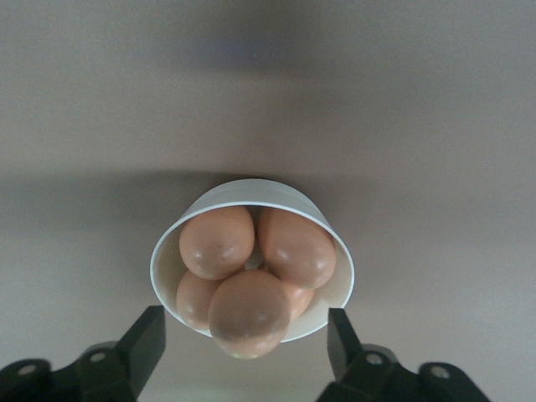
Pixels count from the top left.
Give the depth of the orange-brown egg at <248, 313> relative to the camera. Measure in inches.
About 6.3 inches.

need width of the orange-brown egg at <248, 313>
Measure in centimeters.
About 4.2 centimeters.

